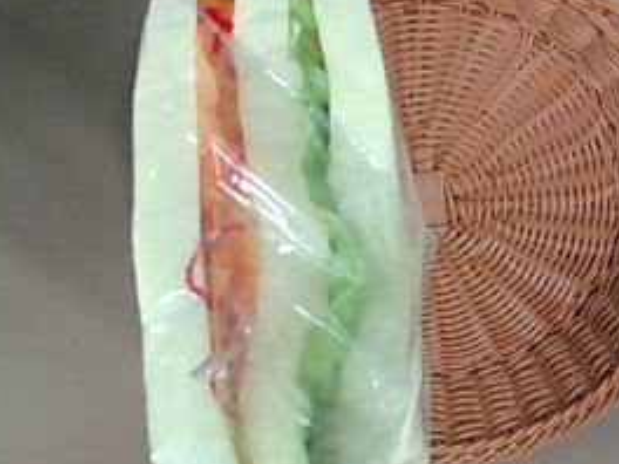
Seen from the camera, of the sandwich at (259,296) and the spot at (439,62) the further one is the spot at (439,62).
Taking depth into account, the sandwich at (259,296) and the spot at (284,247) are 1.0 cm apart.
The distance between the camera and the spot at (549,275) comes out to 50.4 cm.
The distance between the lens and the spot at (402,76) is 49.2 cm.
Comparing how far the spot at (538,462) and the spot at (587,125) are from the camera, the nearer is the spot at (587,125).
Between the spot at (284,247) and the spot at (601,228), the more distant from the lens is the spot at (601,228).
